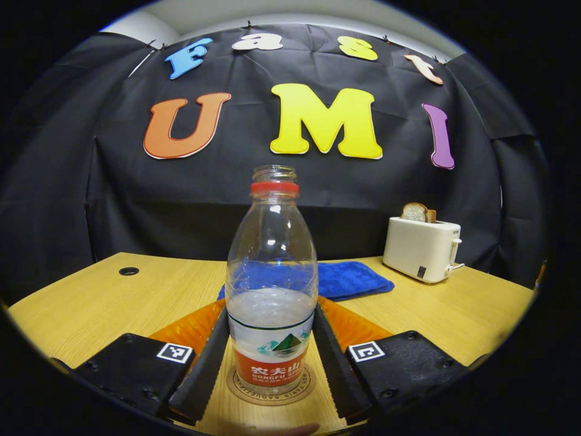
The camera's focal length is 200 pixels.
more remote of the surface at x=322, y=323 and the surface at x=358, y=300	The surface at x=358, y=300.
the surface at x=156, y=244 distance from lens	47 cm.
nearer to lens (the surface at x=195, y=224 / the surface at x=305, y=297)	The surface at x=305, y=297.
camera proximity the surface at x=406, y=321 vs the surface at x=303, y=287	The surface at x=303, y=287.
